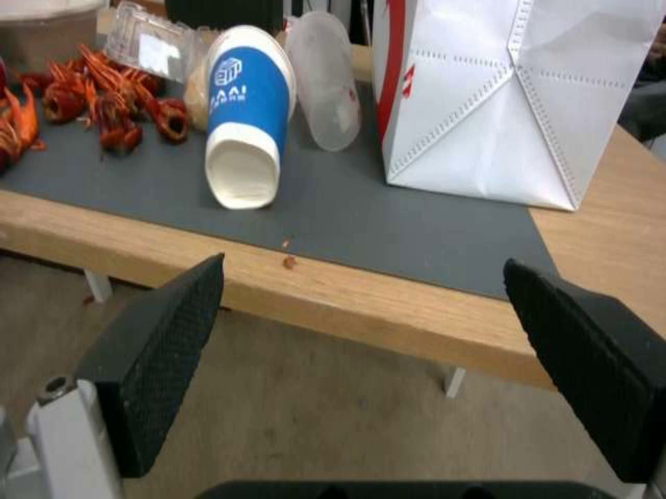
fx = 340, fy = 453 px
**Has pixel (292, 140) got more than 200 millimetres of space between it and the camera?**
Yes

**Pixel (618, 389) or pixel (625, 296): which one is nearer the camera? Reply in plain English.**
Of the two, pixel (618, 389) and pixel (625, 296), the one nearest the camera is pixel (618, 389).

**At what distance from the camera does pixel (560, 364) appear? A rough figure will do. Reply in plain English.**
From the viewpoint of this photo, pixel (560, 364) is 93 millimetres away.

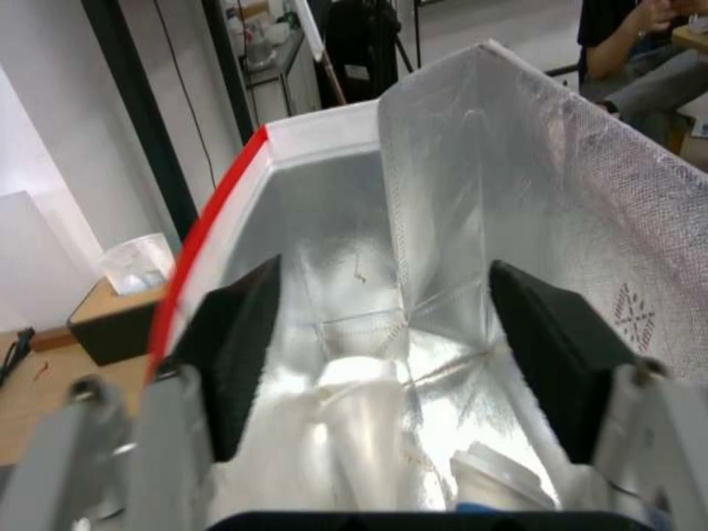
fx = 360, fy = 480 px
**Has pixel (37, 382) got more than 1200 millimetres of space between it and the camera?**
No

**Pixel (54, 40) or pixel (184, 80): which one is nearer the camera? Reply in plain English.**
Of the two, pixel (54, 40) and pixel (184, 80), the one nearest the camera is pixel (54, 40).

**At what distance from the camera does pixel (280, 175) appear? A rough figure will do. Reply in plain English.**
From the viewpoint of this photo, pixel (280, 175) is 285 millimetres away.

